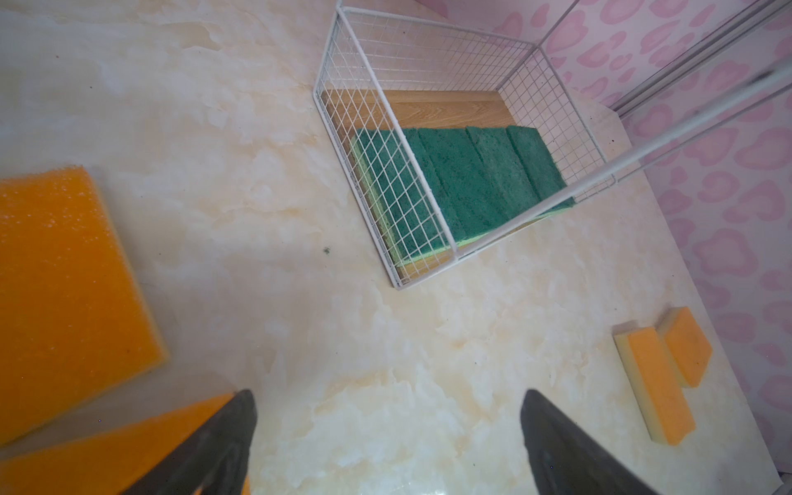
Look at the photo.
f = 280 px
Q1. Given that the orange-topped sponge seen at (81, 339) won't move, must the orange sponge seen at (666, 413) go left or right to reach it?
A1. left

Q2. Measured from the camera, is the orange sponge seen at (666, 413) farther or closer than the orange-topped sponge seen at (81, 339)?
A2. farther

